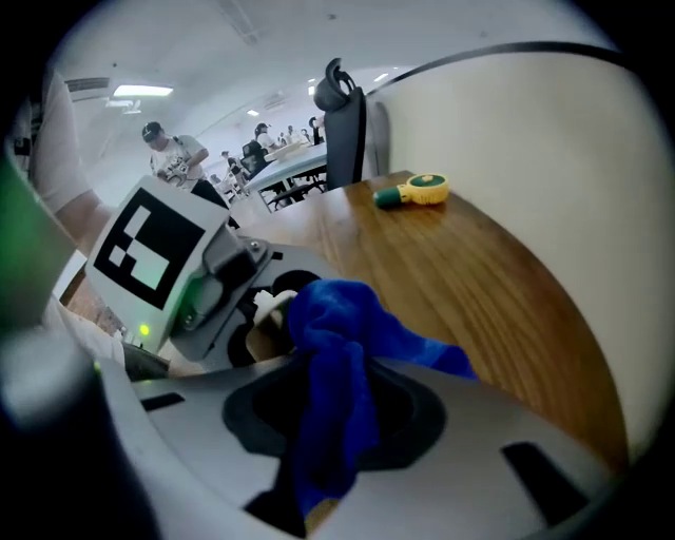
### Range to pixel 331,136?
24.9 inches

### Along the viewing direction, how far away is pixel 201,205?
2.8 inches

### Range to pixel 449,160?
9.9 inches

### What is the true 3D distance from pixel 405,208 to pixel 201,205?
12.0 inches

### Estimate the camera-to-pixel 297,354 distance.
3.5 inches

